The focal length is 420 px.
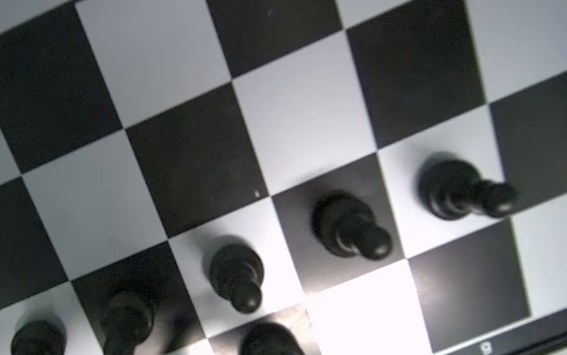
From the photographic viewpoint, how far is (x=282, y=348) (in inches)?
4.83

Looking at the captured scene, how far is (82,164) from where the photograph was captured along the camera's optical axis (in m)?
0.11

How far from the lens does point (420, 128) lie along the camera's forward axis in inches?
5.20

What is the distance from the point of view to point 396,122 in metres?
0.13

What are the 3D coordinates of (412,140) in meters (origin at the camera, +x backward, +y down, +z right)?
(-0.132, -0.009, 0.033)

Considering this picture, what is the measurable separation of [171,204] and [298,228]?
3.7 centimetres

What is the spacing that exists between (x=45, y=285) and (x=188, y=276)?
0.04 meters

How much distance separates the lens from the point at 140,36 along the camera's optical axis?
0.11m

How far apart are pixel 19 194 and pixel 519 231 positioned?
0.14 metres

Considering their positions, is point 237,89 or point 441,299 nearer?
point 237,89

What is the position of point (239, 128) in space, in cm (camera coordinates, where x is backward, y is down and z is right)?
(-12.0, -1.2, -1.3)

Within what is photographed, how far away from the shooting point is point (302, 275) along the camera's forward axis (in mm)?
129

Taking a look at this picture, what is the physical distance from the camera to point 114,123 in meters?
0.11

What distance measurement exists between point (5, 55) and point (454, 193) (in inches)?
4.88

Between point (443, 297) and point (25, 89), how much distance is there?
0.437ft

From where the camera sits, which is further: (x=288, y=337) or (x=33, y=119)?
(x=288, y=337)

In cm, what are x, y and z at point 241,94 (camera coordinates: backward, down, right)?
(-11.9, -2.0, -1.3)

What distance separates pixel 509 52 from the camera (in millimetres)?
136

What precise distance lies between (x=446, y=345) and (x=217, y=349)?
7.1 cm

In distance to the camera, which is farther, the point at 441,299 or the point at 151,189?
the point at 441,299

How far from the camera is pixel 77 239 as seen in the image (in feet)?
0.37
